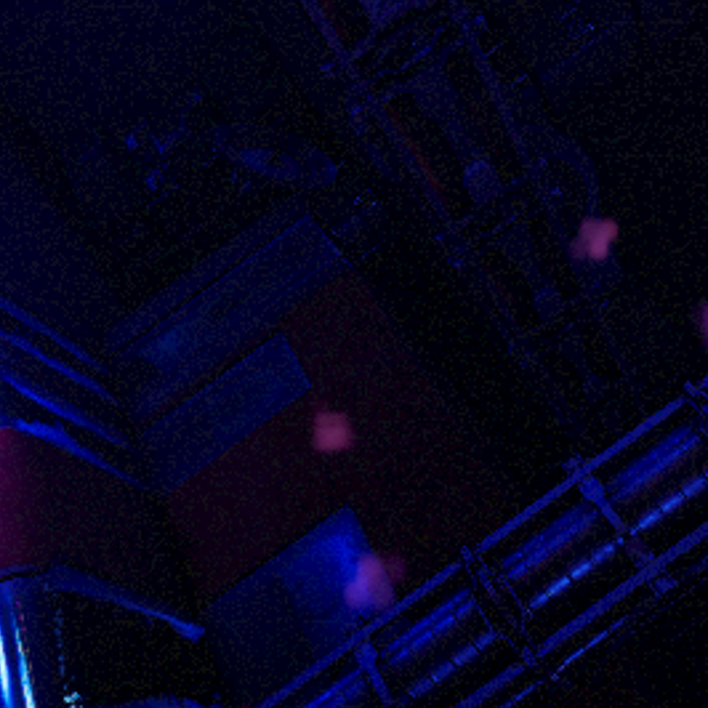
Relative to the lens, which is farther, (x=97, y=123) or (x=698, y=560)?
(x=97, y=123)

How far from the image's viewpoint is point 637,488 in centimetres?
1443

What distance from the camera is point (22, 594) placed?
23.9 m

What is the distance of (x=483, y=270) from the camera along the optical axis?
2020cm

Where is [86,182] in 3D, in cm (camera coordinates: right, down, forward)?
(-1744, -1151, 6260)

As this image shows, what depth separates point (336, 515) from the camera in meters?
29.3

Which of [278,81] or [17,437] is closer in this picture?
[17,437]

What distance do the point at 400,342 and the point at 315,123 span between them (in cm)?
3006

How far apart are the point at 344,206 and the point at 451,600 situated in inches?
1753

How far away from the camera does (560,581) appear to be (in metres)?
14.6

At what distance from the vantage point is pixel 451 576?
49.6 ft

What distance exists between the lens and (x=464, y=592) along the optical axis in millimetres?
15228

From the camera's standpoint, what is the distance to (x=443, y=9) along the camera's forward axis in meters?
15.4

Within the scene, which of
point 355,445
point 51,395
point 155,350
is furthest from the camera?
point 155,350

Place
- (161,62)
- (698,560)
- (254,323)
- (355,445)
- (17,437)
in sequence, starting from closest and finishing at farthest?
(698,560) → (17,437) → (355,445) → (254,323) → (161,62)

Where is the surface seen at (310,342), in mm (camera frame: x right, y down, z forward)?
(-1396, -387, 33472)

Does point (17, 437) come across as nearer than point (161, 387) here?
Yes

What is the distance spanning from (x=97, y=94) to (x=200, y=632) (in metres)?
46.2

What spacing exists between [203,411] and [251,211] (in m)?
26.2

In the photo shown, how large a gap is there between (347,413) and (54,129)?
143 ft

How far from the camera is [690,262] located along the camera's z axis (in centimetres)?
4852

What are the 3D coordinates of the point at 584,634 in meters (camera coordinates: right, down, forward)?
(4.12, 4.99, 14.40)

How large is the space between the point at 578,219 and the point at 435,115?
18749 mm
